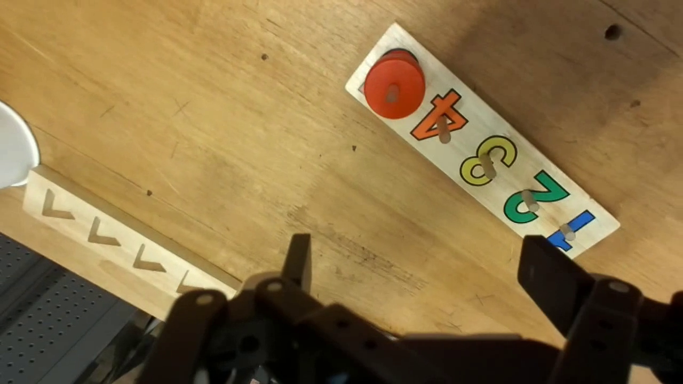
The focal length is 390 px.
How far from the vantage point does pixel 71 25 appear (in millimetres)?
297

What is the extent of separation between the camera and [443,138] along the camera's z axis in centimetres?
27.2

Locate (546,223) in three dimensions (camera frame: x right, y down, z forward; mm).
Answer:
(154, 22, 298)

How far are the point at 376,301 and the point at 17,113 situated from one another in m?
0.359

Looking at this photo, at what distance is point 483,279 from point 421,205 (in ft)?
0.288

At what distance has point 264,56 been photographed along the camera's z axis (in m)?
0.282

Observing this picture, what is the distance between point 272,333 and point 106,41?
0.289 meters

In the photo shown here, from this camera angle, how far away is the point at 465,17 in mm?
249

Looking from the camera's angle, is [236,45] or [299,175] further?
[299,175]

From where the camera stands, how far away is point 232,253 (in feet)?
1.216

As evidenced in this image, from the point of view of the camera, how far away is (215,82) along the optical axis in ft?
0.975

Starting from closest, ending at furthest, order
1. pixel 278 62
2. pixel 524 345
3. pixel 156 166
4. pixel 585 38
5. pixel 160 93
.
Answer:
pixel 524 345 → pixel 585 38 → pixel 278 62 → pixel 160 93 → pixel 156 166

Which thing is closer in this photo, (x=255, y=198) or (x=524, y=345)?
(x=524, y=345)

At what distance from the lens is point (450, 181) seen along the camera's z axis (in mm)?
299

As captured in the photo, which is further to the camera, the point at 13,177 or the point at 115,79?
the point at 13,177

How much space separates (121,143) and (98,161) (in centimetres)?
3.4

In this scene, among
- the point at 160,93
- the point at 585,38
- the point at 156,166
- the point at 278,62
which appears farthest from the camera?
the point at 156,166

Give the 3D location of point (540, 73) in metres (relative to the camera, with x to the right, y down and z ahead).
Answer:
(0.128, -0.079, 0.255)

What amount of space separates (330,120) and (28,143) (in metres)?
0.275

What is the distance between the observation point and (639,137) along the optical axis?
10.30 inches

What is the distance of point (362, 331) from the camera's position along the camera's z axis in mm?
89

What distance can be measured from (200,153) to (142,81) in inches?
2.74

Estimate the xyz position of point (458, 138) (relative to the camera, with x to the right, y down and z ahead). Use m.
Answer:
(0.082, -0.040, 0.281)
